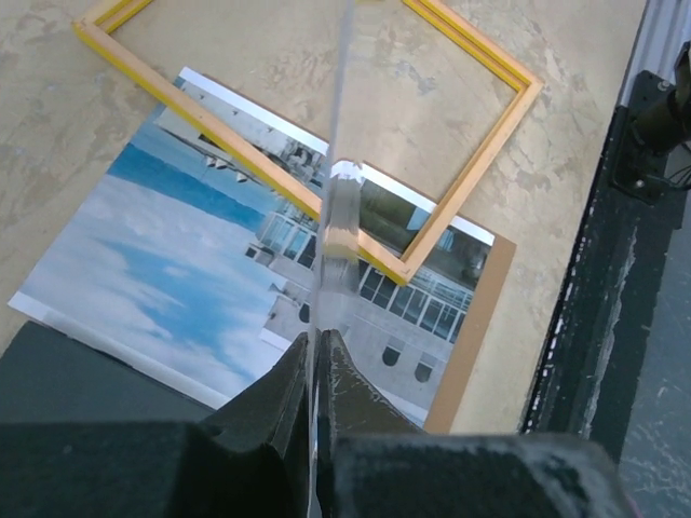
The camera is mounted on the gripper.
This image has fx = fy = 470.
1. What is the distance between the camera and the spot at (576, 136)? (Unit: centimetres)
60.6 cm.
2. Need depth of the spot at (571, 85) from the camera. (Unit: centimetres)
62.8 cm.
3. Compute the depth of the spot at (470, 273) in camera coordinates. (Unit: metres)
0.514 m.
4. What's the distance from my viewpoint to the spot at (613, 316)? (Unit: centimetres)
53.9 cm.
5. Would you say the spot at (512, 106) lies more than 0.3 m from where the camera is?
Yep.
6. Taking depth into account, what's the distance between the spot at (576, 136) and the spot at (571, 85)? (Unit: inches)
3.1 in.
